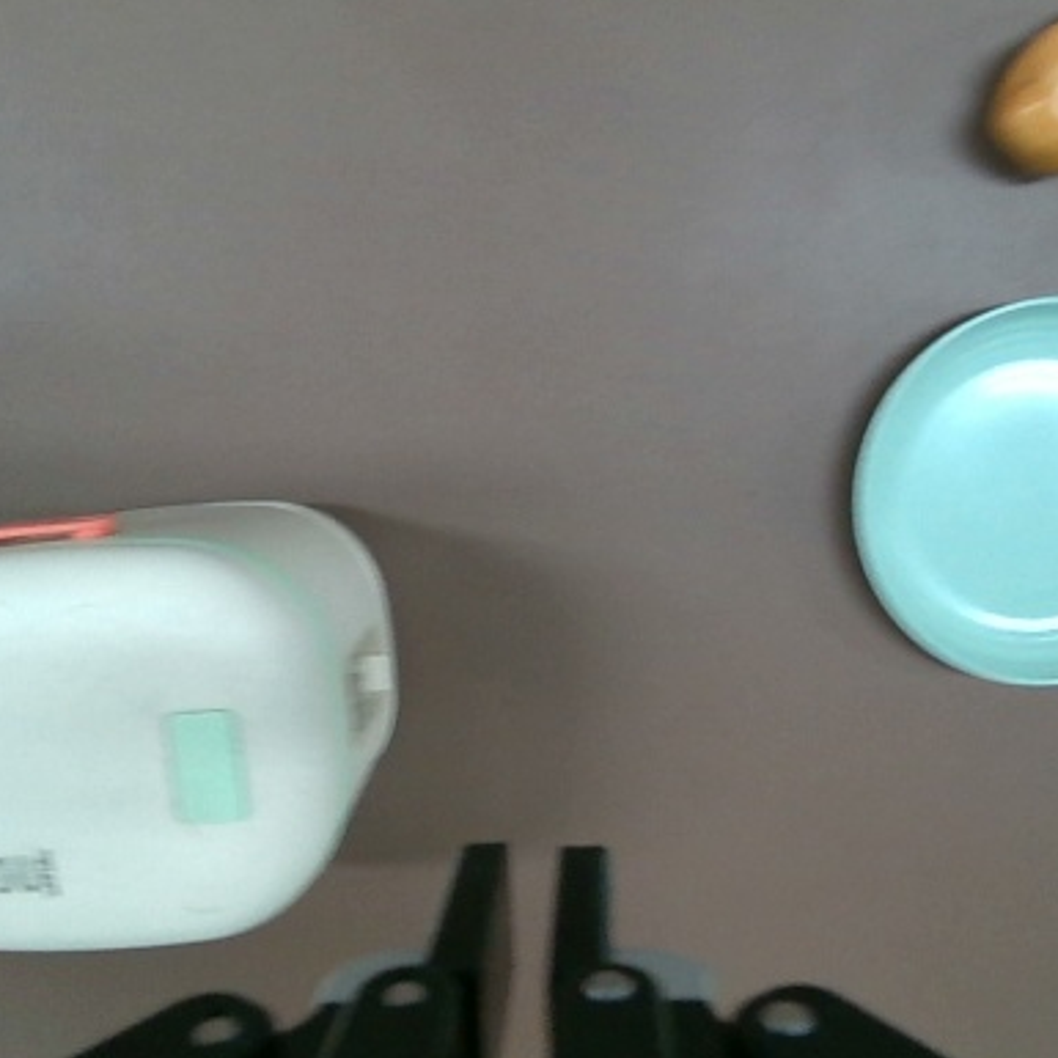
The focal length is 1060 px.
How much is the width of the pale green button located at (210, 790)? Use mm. approx. 28 millimeters
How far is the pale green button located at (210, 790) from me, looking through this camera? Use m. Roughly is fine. approx. 0.39 meters
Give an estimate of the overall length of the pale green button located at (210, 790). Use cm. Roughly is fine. approx. 4 centimeters
